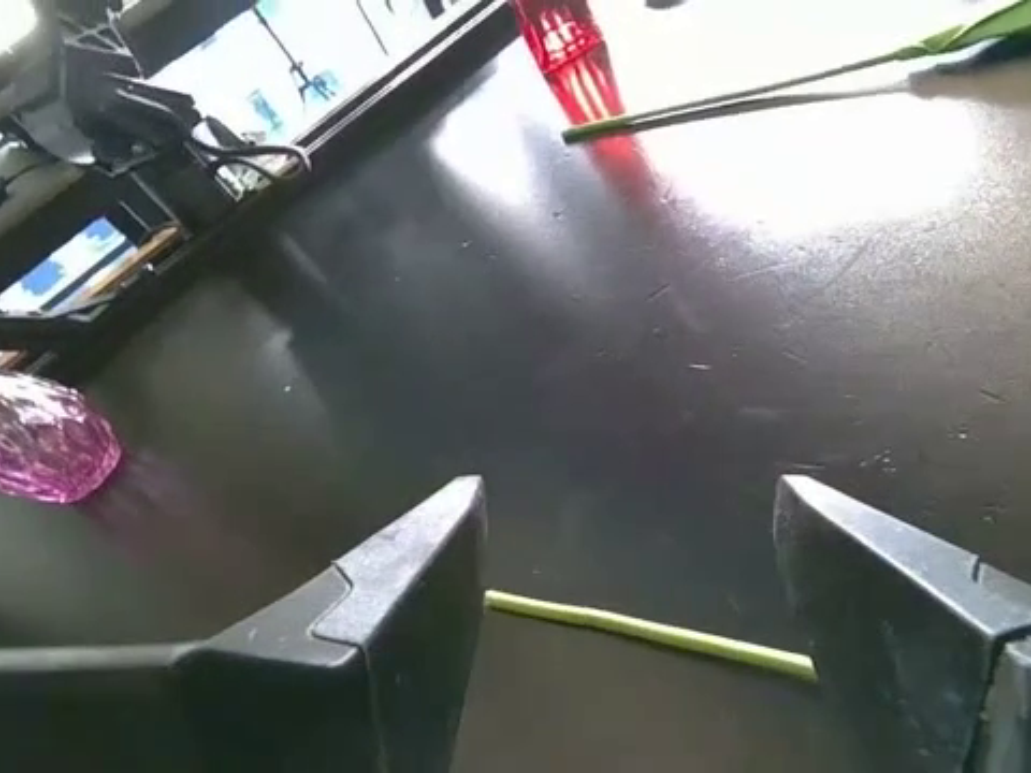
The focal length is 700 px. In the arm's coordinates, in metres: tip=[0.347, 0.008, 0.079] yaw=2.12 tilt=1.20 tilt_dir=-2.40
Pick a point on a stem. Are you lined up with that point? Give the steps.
Stem: pixel (770, 658)
Spot straight below the gripper: (787, 704)
Gap right in the picture ≈ -0.002 m
Gap up in the picture ≈ 0.010 m
Picture right, in the arm's axes = (cos(yaw), sin(yaw)) = (cos(2.12), sin(2.12)) = (-0.522, 0.853)
Picture up, in the arm's axes = (-sin(yaw), cos(yaw)) = (-0.853, -0.522)
Move = gap right × picture right + gap up × picture up = -0.002 × (-0.522, 0.853) + 0.010 × (-0.853, -0.522) = (-0.007, -0.007) m
New position = tip + move = (0.347, 0.008) + (-0.007, -0.007) = (0.340, 0.001) m
Distance to move = √((-0.007)² + (-0.007)²) = 0.010 m
Lined up (within 0.02 m)? 0.010 < 0.02, so yes
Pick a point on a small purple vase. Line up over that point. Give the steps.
Small purple vase: pixel (31, 436)
Spot straight below the gripper: (787, 704)
Gap right in the picture ≈ -0.337 m
Gap up in the picture ≈ 0.169 m
Picture right, in the arm's axes = (cos(yaw), sin(yaw)) = (cos(2.12), sin(2.12)) = (-0.522, 0.853)
Picture up, in the arm's axes = (-sin(yaw), cos(yaw)) = (-0.853, -0.522)
Move = gap right × picture right + gap up × picture up = -0.337 × (-0.522, 0.853) + 0.169 × (-0.853, -0.522) = (0.032, -0.376) m
New position = tip + move = (0.347, 0.008) + (0.032, -0.376) = (0.379, -0.368) m
Distance to move = √(0.032² + (-0.376)²) = 0.377 m
Already lined up (within 0.02 m)? 0.377 ≥ 0.02, so no
